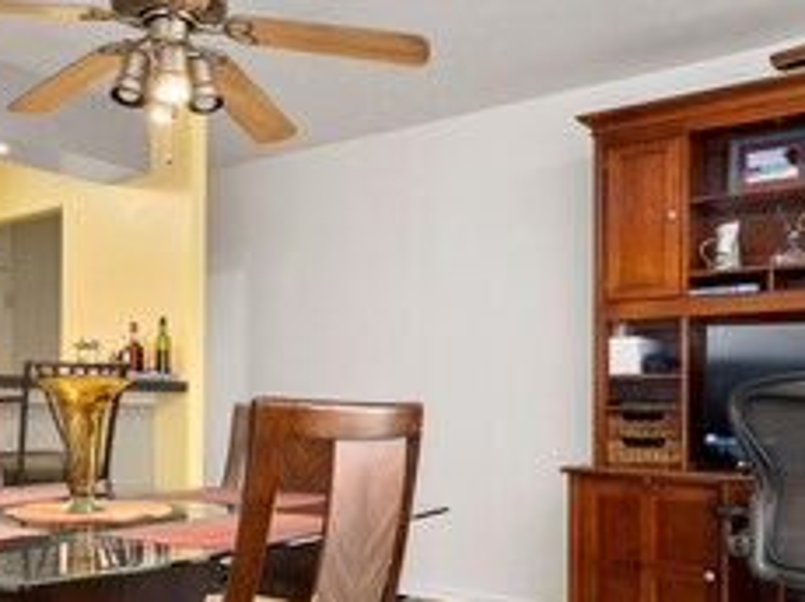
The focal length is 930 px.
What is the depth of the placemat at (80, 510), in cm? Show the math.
Endpoints: (5, 511), (176, 511)
Real size ≈ 37.5 cm
Size in the image = 176 - 5 = 171 px
Distance from the camera = focal length · real size / size in the image = 930 · 37.5 / 171 = 203.9 cm
